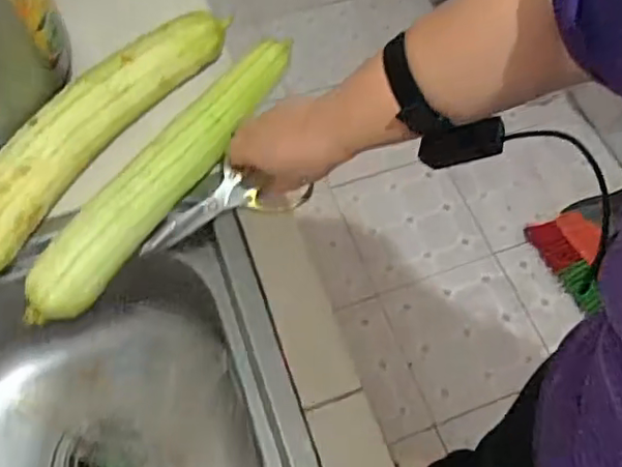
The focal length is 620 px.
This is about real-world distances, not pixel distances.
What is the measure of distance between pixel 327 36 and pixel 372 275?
716 millimetres

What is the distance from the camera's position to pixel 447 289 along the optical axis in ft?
4.537

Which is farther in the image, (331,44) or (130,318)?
(331,44)

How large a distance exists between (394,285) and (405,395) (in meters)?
0.234

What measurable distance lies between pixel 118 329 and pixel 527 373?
90.6 cm

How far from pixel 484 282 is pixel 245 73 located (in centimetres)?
91.9

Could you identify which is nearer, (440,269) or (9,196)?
(9,196)

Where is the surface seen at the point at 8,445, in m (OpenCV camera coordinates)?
(-0.309, 0.216, 0.668)

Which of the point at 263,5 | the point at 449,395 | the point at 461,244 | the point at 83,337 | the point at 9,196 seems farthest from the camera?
the point at 263,5

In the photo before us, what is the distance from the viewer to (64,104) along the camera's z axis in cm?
59.6

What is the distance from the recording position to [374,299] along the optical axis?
4.443 ft

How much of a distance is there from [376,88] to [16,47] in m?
0.331

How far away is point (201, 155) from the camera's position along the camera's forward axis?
1.966 ft

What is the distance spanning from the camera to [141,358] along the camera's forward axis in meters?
0.711

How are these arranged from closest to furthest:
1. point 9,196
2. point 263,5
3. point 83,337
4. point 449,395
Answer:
point 9,196, point 83,337, point 449,395, point 263,5

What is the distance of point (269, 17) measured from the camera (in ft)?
5.494

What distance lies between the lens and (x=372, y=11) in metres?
1.709

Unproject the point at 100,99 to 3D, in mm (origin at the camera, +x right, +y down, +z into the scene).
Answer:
(-206, -132, 617)

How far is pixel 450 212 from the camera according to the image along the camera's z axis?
4.765ft

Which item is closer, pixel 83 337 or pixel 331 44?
pixel 83 337

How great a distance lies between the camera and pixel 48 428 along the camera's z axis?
68.5 centimetres

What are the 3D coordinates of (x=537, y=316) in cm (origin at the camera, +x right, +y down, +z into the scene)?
(49.8, 18.1, 136.2)

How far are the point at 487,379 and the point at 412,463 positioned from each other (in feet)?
0.783
